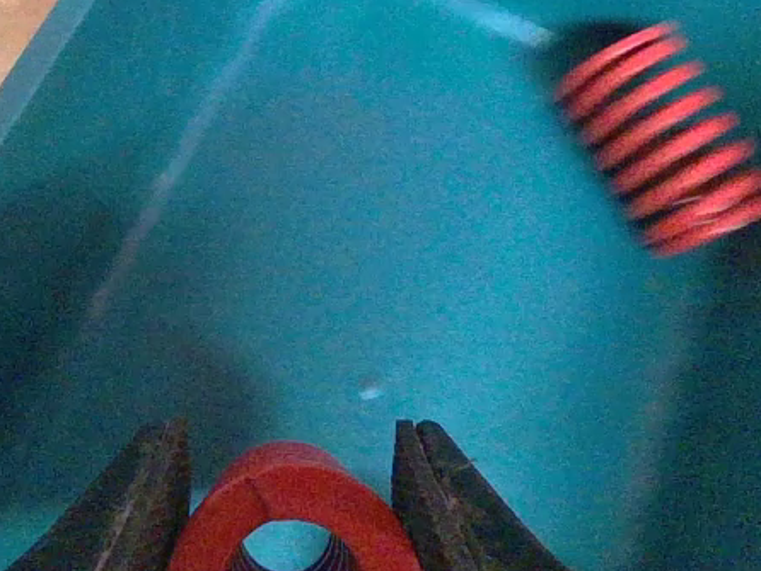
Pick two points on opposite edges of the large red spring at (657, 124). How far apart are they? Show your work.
Real size ≈ 5.1 cm
Endpoints: (610, 46), (724, 234)
Size in the image = √((724 - 610)² + (234 - 46)²) = 220 px
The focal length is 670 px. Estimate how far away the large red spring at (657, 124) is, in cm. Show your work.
Distance from the camera = focal length · real size / size in the image = 670 · 5.1 / 220 = 15.5 cm
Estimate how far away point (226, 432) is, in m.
0.15
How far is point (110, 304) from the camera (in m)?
0.16
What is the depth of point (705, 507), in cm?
14.2
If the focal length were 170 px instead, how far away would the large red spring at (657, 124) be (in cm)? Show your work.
Distance from the camera = focal length · real size / size in the image = 170 · 5.1 / 220 = 3.9 cm
